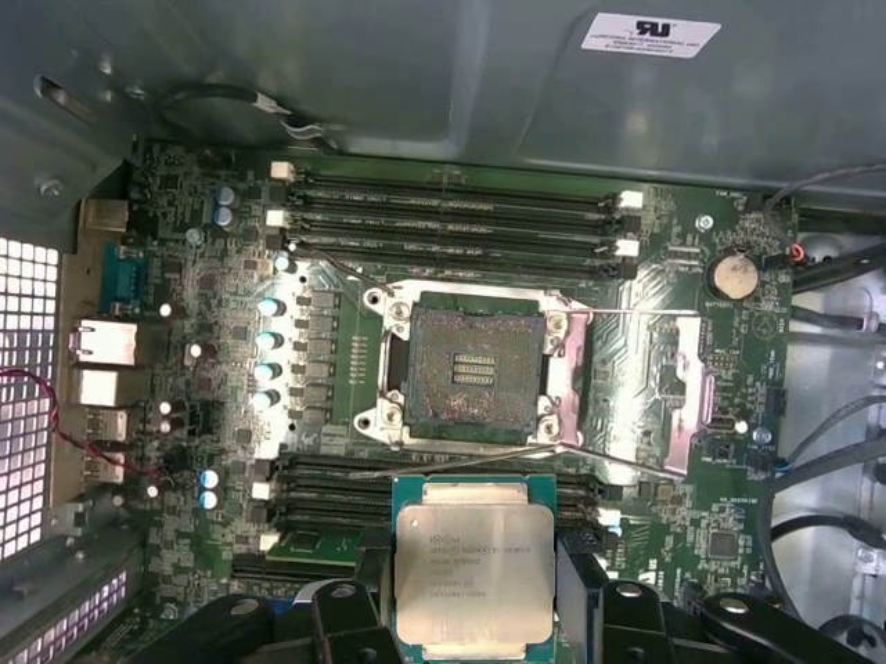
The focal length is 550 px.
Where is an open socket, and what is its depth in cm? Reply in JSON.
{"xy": [474, 374], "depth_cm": 24.6}
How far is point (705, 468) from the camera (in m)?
0.25
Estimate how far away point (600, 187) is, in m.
0.25
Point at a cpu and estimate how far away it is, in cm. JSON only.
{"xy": [474, 567], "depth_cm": 14.3}
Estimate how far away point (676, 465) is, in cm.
25.1
